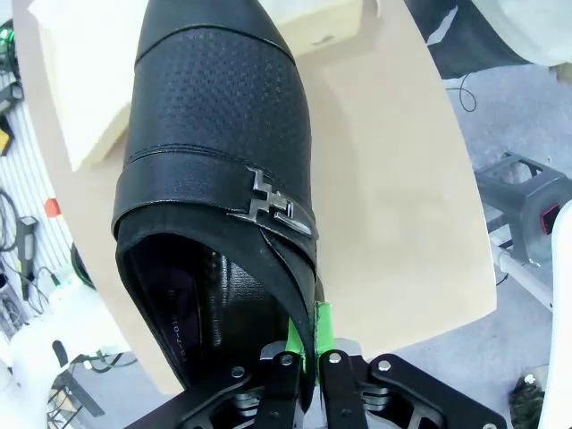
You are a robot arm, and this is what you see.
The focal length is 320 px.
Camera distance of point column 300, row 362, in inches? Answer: 4.0 in
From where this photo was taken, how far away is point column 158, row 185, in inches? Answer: 3.9 in
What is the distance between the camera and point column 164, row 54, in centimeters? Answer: 12.2 cm
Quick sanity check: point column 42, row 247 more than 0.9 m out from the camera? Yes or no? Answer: no
